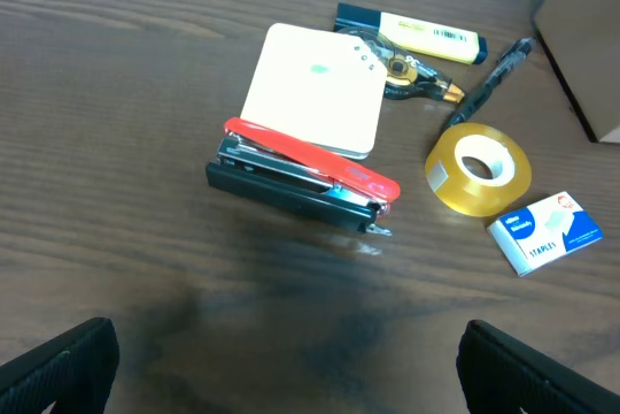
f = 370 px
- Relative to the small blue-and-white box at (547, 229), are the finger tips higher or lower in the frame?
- lower
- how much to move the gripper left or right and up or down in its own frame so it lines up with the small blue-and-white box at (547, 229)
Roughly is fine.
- 141 millimeters right and 26 millimeters down
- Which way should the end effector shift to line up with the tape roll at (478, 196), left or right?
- right
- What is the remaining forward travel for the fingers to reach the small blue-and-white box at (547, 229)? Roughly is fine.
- 103 millimeters
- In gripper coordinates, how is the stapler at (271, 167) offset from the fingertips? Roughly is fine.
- 7 millimeters left, 4 millimeters up and 116 millimeters forward
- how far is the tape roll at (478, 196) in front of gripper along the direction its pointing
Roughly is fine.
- 116 millimeters
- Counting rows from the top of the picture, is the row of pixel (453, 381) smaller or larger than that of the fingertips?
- larger
